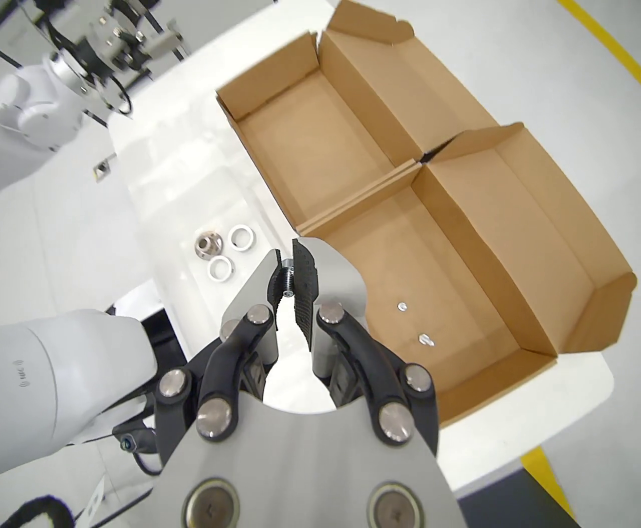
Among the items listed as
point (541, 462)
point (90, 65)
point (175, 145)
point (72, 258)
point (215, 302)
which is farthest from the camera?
point (72, 258)

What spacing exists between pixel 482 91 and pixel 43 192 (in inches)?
107.36

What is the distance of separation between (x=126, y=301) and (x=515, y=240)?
113.7 centimetres

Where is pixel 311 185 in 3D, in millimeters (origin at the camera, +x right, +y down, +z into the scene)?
(3, -129, 443)

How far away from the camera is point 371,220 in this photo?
1.364ft

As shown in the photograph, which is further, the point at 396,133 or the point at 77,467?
the point at 77,467

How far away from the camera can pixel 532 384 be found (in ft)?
1.090

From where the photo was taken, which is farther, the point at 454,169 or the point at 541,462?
the point at 541,462

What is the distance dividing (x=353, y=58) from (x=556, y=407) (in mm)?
649

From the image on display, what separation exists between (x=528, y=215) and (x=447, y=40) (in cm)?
139.1

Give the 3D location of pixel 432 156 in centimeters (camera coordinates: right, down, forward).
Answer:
(18.6, -15.0, 35.6)

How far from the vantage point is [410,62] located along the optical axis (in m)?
0.508

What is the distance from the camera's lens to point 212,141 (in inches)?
19.61

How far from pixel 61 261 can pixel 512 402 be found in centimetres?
210.8

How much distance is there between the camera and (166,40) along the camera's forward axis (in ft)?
0.952

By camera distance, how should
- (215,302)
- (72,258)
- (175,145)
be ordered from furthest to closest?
(72,258)
(175,145)
(215,302)

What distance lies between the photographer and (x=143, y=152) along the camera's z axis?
0.538 meters

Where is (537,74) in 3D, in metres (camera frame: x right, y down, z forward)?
(1.139, -0.903, 1.068)

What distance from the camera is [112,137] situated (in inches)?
22.44

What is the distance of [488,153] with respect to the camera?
423 millimetres

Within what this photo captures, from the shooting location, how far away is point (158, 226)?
1.606 feet

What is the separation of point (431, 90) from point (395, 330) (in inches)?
19.30
